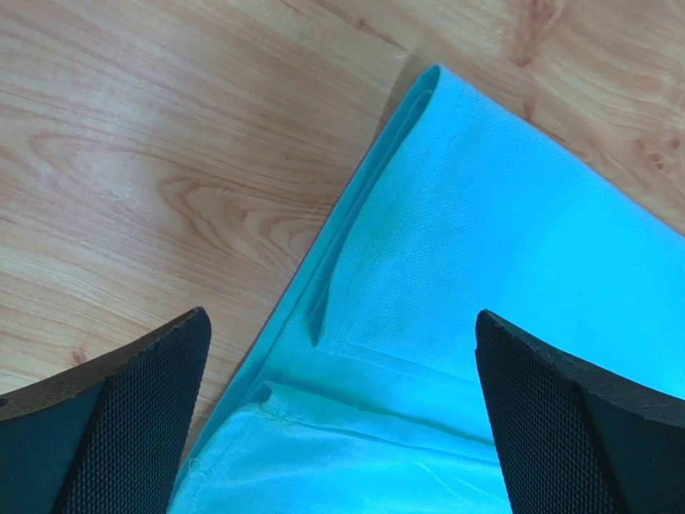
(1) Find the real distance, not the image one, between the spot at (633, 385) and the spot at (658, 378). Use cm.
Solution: 20.3 centimeters
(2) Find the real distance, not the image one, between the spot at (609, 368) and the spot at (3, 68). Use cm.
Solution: 29.0 centimeters
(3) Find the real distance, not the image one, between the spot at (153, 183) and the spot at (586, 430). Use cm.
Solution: 15.3 centimeters
